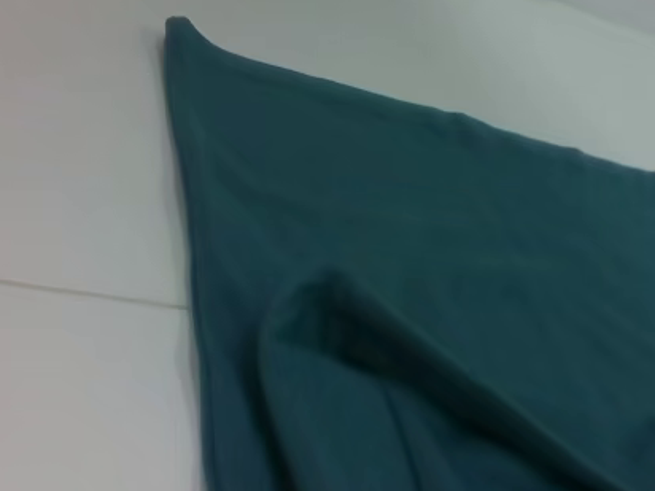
<question>In terms of depth, which comes first from the camera: the spot at pixel (x=19, y=193) or the spot at pixel (x=492, y=99)?</question>
<answer>The spot at pixel (x=19, y=193).</answer>
<question>Is the spot at pixel (x=53, y=86) in excess of 80 cm from the lens?</question>
<answer>No.</answer>
<question>camera to the spot at pixel (x=487, y=50) distance pls</question>
<answer>74.0 cm.</answer>
<question>Which of the spot at pixel (x=412, y=331) and the spot at pixel (x=255, y=124) is at the front, depth-wise?</question>
<answer>The spot at pixel (x=412, y=331).</answer>
<question>Is the spot at pixel (x=517, y=212) in excess of 20 cm from the lens?</question>
<answer>Yes.</answer>
<question>Please compute the straight-line distance between the spot at pixel (x=492, y=99) and the spot at pixel (x=255, y=124).</question>
<answer>22.8 cm.</answer>
